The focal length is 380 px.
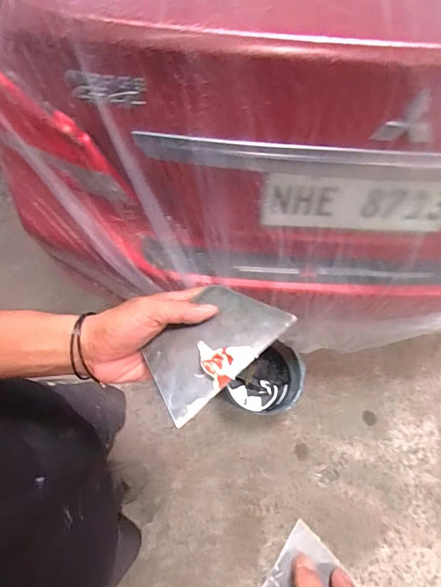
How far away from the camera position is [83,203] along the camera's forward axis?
2.614ft

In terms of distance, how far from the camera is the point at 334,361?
1.480 m

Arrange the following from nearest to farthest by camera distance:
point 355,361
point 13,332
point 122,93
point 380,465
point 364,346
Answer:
point 13,332, point 122,93, point 364,346, point 380,465, point 355,361

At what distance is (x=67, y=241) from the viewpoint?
0.879m

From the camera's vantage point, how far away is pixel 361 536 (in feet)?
4.104

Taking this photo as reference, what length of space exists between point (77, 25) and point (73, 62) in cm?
5.2

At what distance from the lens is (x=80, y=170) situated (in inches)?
29.02

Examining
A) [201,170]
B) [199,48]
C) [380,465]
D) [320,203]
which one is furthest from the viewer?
[380,465]

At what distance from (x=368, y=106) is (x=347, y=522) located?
129.5 centimetres

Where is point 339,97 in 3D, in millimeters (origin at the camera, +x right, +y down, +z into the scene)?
(169, -279, 536)

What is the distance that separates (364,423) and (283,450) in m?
0.329

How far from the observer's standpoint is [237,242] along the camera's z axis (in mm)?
827

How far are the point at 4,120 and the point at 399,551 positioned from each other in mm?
1639

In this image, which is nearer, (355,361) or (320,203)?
(320,203)

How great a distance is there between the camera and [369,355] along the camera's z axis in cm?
149.1

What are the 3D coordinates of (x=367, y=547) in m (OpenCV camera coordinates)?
(0.490, 0.847, 1.241)

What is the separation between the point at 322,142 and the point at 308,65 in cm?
12.7

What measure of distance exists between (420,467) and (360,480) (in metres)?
0.230

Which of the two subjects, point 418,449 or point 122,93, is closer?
point 122,93

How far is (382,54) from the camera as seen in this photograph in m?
0.493

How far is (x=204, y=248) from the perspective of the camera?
0.844 metres

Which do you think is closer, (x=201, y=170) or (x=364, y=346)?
(x=201, y=170)

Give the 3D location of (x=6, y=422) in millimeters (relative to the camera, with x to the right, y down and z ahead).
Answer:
(-247, 149, 433)
